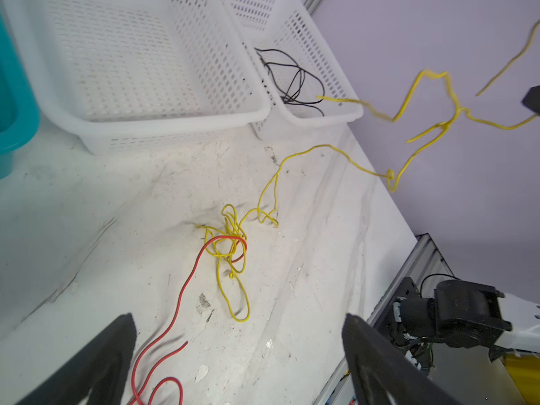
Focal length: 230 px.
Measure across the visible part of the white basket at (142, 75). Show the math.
Physical size ≈ 26.1 cm
Edge pixels: (28, 77), (259, 77)
Size in pixels = 259 − 28 = 231 px
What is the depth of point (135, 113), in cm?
33.1
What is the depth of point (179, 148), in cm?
35.3
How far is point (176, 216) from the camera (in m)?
0.31
